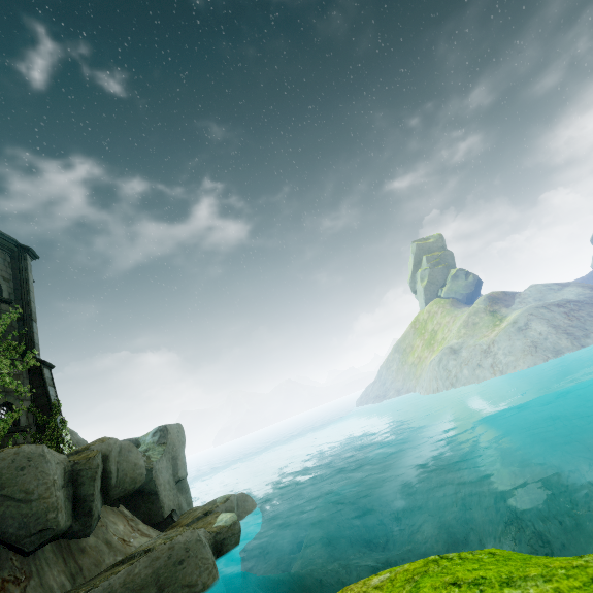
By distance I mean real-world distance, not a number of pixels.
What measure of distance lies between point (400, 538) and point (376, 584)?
28953 mm

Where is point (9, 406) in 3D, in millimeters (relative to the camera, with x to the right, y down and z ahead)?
(-10347, 3993, 12207)

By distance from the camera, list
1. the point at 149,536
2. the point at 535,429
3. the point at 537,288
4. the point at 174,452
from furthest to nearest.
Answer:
the point at 537,288
the point at 535,429
the point at 174,452
the point at 149,536

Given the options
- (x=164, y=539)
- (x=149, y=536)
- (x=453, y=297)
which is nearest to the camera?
(x=164, y=539)

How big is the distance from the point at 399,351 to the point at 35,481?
56.5 m

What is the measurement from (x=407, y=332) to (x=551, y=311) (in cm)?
3110

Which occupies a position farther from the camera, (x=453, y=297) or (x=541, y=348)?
(x=453, y=297)

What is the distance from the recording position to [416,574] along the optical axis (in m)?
1.09

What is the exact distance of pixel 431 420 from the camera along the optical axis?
33.7m

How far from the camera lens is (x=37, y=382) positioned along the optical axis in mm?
13536

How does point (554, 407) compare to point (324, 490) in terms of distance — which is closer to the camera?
point (554, 407)

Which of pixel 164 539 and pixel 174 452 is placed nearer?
pixel 164 539

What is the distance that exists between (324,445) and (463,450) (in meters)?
33.9

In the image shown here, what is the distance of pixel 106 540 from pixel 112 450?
301 cm

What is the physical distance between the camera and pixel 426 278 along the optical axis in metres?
61.9

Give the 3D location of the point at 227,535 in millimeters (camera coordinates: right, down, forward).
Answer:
(-2372, 8308, 11627)

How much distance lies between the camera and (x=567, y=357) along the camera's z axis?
2572cm

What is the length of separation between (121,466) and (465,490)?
2057 centimetres

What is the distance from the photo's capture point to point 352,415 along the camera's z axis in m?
59.9

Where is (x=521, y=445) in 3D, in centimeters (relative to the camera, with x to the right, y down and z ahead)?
(1428, 940, 2075)

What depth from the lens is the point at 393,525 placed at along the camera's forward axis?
25.2 metres

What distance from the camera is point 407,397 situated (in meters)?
47.9

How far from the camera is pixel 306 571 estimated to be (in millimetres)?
18726
